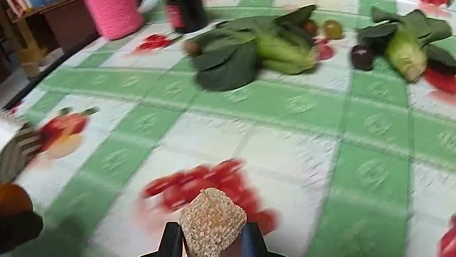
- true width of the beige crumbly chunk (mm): 26
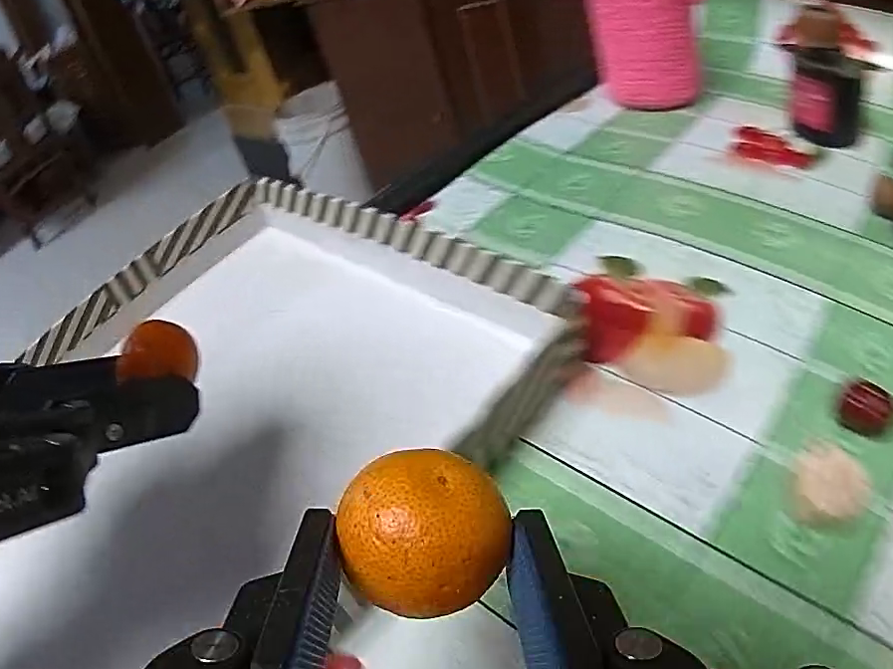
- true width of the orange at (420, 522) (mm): 32
